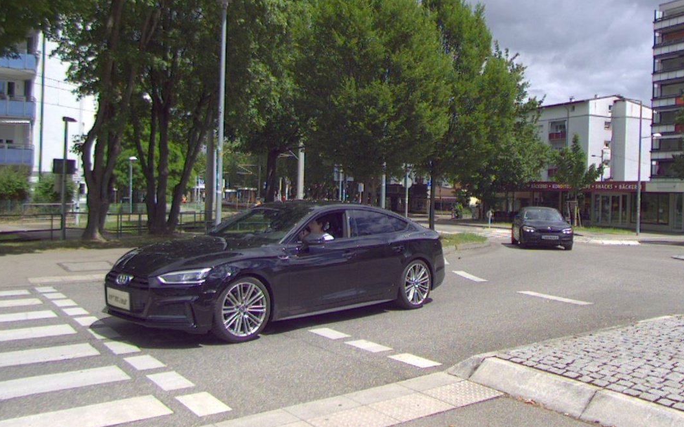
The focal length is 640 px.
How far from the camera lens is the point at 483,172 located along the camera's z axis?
179ft

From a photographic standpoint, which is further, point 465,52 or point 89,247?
point 465,52

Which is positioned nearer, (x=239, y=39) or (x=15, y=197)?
(x=239, y=39)

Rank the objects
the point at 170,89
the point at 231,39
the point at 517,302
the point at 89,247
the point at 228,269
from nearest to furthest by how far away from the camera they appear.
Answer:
the point at 228,269 → the point at 517,302 → the point at 89,247 → the point at 231,39 → the point at 170,89

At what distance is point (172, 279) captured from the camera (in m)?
6.76

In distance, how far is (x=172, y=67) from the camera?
19420 mm

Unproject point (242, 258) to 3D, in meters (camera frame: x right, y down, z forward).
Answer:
(-1.03, 0.44, 6.62)

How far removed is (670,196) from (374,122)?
126ft

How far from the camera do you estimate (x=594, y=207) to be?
2078 inches

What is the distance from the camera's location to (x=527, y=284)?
10.2m

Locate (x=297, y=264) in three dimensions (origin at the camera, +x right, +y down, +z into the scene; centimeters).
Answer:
(-49, 54, 710)

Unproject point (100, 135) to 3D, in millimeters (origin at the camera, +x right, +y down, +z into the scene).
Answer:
(-6110, -1904, 16129)

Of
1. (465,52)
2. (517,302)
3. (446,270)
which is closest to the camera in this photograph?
(517,302)

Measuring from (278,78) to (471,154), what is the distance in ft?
25.1

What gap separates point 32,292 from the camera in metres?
8.66

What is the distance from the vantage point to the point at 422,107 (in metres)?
15.3

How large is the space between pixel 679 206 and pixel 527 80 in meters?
15.4

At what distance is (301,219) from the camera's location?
899cm

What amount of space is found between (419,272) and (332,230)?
144 centimetres

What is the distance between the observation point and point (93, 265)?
1123cm

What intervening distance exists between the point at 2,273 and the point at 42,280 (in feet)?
3.07

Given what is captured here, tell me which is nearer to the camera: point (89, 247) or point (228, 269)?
point (228, 269)

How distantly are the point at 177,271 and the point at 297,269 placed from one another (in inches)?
50.9
